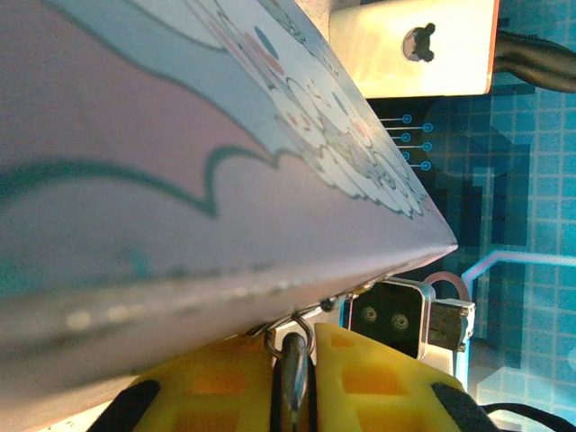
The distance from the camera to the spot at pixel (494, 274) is 23.4 inches.
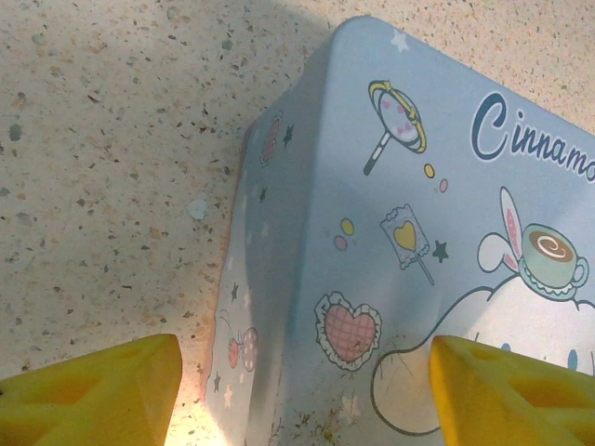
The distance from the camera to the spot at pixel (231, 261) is 5.2 inches.
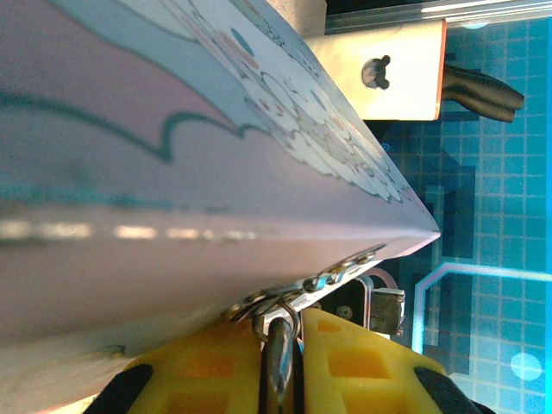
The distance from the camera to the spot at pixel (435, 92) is 17.4 inches.
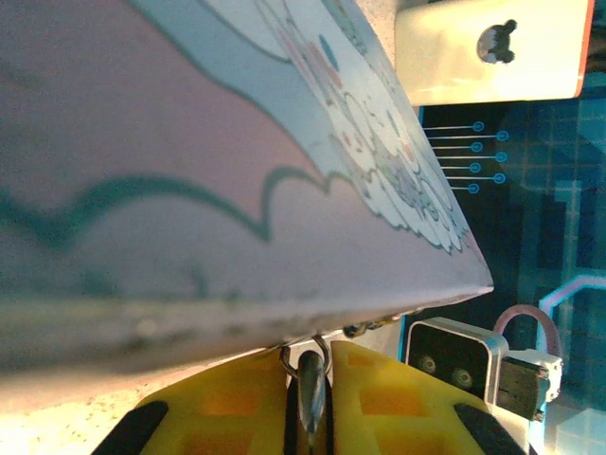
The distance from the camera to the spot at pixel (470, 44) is 16.8 inches.
